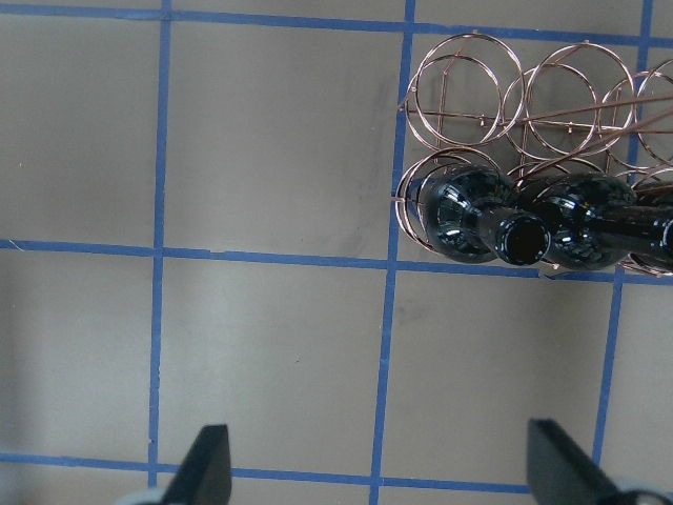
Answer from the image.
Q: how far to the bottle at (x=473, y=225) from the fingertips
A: 7.1 inches.
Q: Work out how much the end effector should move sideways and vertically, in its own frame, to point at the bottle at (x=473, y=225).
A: Right: 2.9 inches and up: 2.4 inches.
